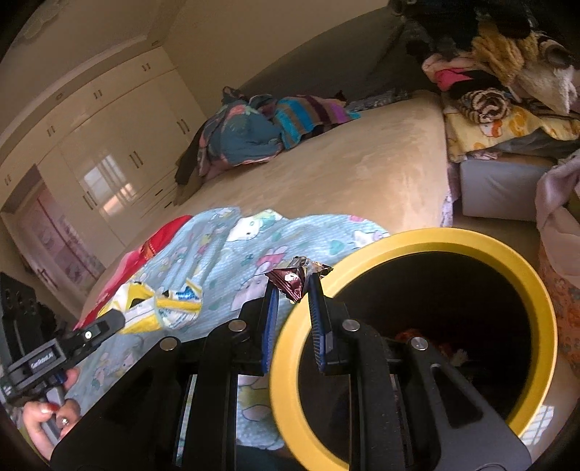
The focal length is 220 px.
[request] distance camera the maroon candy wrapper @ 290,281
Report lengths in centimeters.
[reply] 12.0 cm.
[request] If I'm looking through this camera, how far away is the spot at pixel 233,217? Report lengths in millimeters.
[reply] 581 mm.
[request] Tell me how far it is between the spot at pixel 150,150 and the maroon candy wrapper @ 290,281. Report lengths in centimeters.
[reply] 308.9 cm.
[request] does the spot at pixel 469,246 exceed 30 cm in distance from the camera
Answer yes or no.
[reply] No.
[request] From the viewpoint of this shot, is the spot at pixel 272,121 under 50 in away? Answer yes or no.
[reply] Yes.
